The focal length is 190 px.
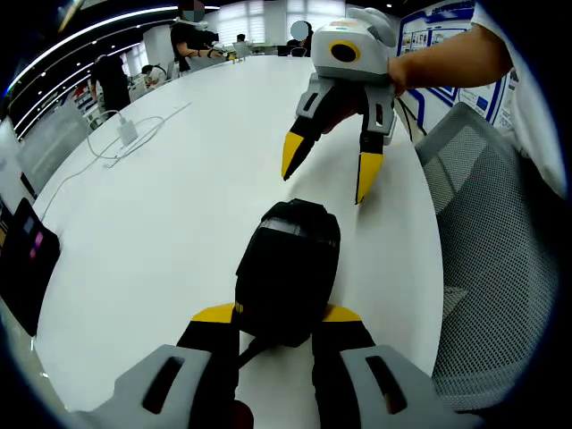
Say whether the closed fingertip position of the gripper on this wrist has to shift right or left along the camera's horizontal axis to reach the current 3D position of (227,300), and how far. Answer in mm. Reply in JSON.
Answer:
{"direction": "left", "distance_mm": 48}

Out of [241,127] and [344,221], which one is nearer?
[344,221]

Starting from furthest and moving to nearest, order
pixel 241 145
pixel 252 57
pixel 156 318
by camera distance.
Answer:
pixel 252 57 → pixel 241 145 → pixel 156 318

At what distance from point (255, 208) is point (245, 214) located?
0.013 metres

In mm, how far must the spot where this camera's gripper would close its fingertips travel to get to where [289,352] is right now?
45

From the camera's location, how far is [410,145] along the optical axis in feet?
0.985

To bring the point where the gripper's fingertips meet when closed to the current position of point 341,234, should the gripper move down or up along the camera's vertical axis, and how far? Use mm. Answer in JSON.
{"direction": "up", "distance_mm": 42}

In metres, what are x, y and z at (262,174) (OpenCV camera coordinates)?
(-0.023, -0.054, 0.234)

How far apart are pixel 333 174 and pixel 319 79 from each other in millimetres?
121

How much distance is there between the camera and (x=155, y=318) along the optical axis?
0.128m

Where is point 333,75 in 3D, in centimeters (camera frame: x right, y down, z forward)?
(5.6, -14.9, 15.3)

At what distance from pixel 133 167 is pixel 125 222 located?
13.6 centimetres

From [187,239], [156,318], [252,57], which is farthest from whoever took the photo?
[252,57]

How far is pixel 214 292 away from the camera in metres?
0.148

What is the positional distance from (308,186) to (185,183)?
160 mm

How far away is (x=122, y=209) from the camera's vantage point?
0.203 metres

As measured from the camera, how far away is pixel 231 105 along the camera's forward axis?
0.389 metres

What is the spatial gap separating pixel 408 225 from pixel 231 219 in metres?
0.204

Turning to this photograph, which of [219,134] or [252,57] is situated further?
[252,57]

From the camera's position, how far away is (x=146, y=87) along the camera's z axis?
192.4 cm

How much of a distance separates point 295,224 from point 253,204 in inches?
5.17

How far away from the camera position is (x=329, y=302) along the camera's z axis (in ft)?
0.472

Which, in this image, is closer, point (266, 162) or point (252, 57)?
point (266, 162)

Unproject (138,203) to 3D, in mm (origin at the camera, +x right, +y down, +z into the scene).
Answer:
(-196, -20, 209)

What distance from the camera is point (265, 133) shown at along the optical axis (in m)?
0.297

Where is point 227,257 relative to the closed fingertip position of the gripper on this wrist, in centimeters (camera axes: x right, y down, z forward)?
(-5.3, -2.1, 5.3)

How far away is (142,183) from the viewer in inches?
9.15
